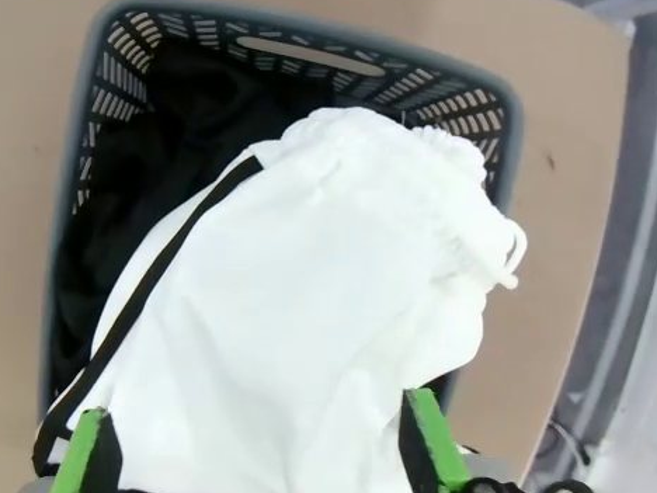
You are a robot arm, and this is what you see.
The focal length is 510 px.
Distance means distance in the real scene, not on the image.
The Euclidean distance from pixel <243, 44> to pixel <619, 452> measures 162.8 centimetres.
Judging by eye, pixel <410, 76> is 27.0 centimetres from the camera.
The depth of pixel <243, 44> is 26.7 centimetres.
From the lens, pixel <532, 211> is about 39.5 centimetres away.
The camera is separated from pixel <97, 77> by 22.4 centimetres.
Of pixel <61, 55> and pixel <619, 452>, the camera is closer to pixel <61, 55>.
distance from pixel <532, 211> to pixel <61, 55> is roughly 38.3 centimetres
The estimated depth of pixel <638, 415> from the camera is 131.6 centimetres.
